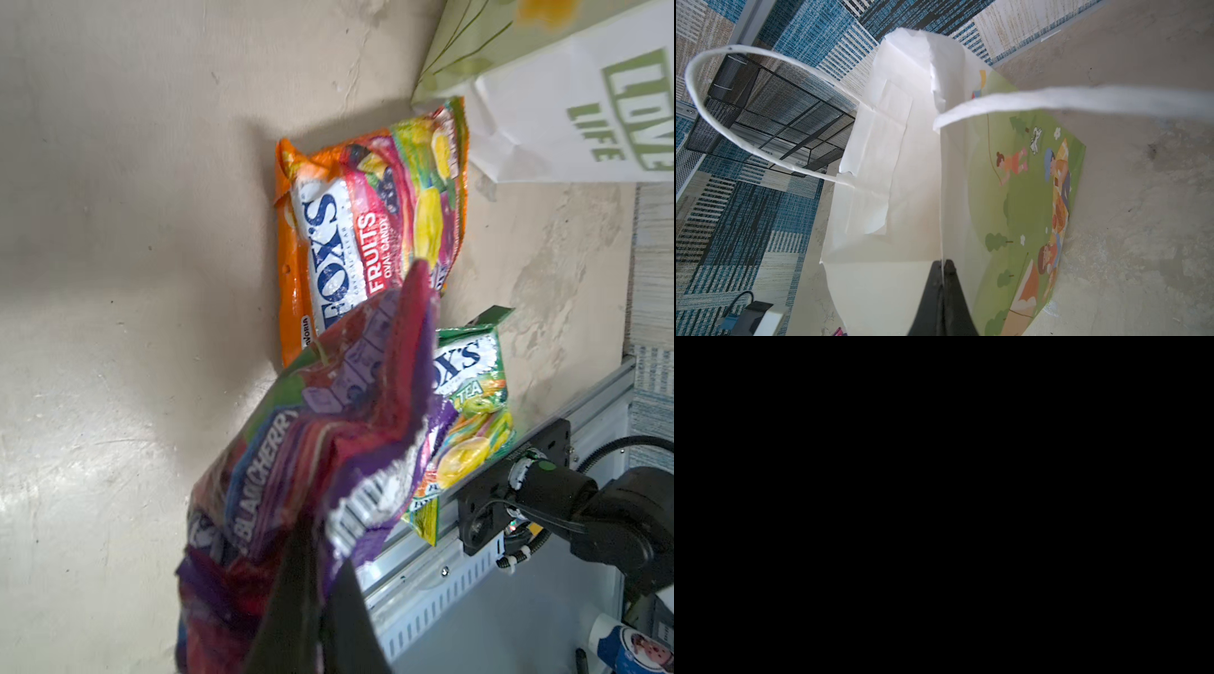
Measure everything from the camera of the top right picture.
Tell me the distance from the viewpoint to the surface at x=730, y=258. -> It's 61.2 centimeters away.
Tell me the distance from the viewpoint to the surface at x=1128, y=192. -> It's 25.6 centimeters away.
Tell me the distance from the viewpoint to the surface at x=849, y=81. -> It's 55.3 centimeters away.
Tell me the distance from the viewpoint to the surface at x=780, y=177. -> It's 77.6 centimeters away.
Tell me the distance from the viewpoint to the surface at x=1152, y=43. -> It's 29.7 centimeters away.
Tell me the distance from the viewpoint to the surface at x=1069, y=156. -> It's 26.1 centimeters away.
